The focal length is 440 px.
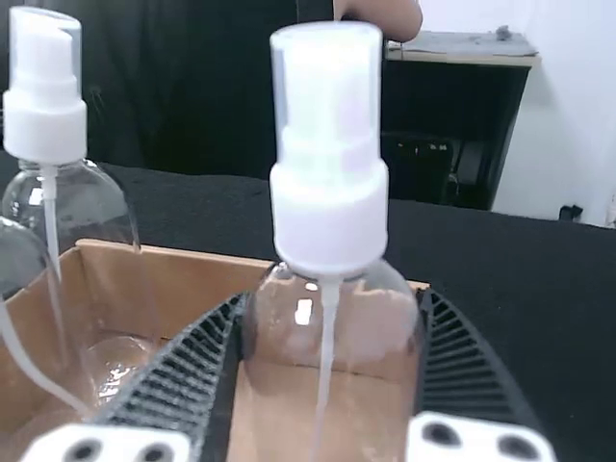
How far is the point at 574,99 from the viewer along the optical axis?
135.0 cm

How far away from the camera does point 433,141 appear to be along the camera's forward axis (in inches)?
58.68

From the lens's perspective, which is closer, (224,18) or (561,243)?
(561,243)

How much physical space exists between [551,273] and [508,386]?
0.652ft

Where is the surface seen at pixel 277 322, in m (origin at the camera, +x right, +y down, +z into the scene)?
(-0.006, 0.024, 0.108)

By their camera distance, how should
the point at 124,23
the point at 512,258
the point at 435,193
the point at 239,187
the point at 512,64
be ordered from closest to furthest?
the point at 512,258 < the point at 239,187 < the point at 124,23 < the point at 512,64 < the point at 435,193

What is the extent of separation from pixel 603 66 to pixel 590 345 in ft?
4.57

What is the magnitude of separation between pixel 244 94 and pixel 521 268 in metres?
0.47

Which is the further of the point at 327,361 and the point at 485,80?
the point at 485,80

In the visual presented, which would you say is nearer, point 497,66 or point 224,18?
point 224,18

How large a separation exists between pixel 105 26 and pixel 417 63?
104.4 centimetres

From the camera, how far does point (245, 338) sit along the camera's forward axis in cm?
11.5

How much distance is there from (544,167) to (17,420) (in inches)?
64.16

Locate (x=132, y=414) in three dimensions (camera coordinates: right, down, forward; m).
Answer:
(-0.032, 0.036, 0.083)

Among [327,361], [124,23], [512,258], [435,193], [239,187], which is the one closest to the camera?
[327,361]

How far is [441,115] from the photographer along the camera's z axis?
146.1 cm

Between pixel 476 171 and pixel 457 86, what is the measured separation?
340 millimetres

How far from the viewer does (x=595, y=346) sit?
21.1 cm

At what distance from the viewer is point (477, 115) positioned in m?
1.48

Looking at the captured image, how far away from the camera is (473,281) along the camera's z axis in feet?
0.83

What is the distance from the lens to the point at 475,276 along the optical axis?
25.7 centimetres

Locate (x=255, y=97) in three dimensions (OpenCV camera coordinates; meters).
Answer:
(-0.068, -0.188, 0.635)

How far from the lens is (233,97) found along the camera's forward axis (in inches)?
24.60
